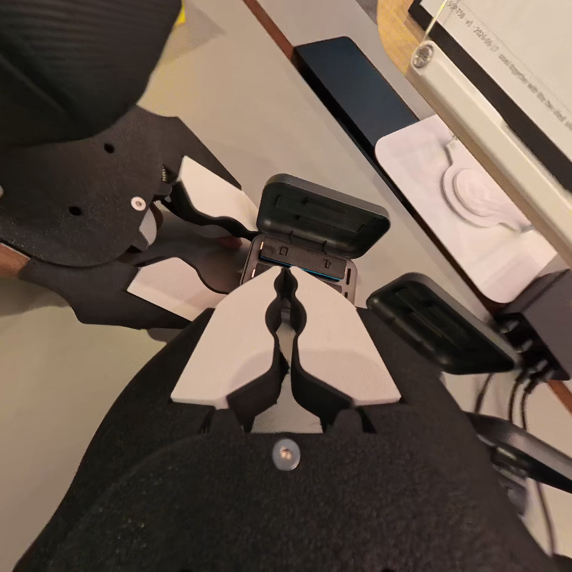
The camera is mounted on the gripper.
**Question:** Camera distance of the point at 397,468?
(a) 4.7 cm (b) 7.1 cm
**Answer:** a

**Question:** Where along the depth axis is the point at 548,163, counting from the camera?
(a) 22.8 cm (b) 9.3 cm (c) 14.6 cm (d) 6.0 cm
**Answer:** c

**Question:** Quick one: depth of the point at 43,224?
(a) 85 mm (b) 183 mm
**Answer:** a

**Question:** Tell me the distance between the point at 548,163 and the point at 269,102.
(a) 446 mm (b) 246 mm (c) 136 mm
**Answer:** b

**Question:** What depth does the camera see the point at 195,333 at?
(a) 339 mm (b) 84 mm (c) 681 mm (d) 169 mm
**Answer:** b

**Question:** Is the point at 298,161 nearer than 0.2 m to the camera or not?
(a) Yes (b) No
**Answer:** b

